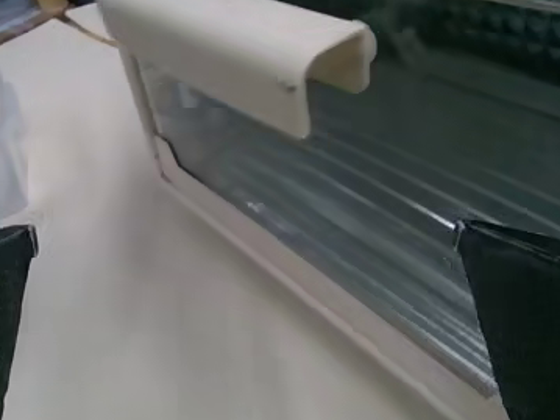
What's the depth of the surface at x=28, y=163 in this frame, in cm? Approximately 45.8 centimeters.
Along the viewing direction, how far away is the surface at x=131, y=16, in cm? About 21.7 centimeters from the camera.
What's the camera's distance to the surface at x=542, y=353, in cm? Estimated at 8.1 centimeters.
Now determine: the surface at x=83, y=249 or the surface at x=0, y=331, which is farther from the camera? The surface at x=83, y=249 is further away.
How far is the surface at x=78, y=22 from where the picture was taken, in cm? It's 69.3 centimeters away.
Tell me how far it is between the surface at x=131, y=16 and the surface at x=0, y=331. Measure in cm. ~16.0 centimeters
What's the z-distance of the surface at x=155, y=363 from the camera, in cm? That's 28.7 centimeters.
